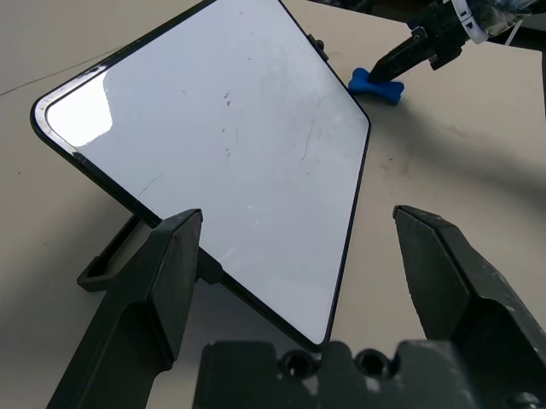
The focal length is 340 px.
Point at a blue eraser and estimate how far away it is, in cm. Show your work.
Position in the image: (375, 88)
Edge pixels: (351, 78), (400, 97)
Apparent span = √((400 − 351)² + (97 − 78)²) = 53 px
True span ≈ 6.9 cm
Distance = focal length × true span / apparent span = 340 × 6.9 / 53 = 44.3 cm
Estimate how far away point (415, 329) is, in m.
0.228
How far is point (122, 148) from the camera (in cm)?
16.5
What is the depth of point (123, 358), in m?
0.070
